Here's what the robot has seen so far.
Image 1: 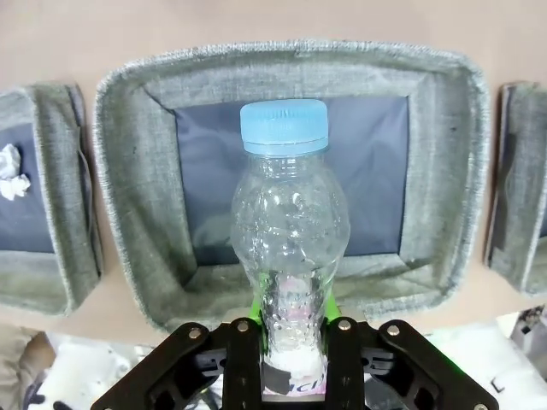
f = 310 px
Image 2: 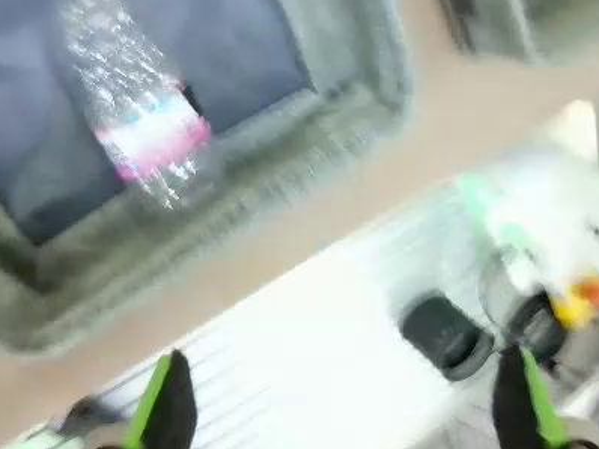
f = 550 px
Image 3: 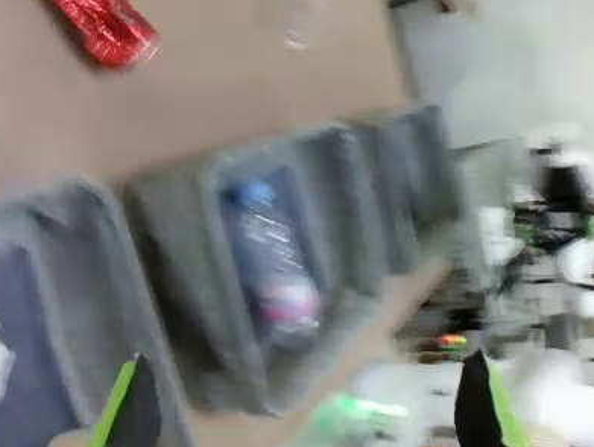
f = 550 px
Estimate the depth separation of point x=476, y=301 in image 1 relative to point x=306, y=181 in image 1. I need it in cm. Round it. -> ~24 cm
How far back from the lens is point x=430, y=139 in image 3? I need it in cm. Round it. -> ~94 cm
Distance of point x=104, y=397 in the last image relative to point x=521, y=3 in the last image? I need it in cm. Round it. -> ~355 cm
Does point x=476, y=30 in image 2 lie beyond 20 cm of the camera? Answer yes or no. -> yes
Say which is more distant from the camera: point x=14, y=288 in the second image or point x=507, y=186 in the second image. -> point x=507, y=186 in the second image
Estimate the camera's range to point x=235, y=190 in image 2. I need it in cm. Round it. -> ~32 cm
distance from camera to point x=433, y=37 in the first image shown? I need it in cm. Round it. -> ~24 cm
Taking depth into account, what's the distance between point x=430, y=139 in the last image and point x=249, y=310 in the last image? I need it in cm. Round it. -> ~54 cm
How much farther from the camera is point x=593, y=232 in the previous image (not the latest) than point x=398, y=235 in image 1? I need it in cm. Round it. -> 24 cm
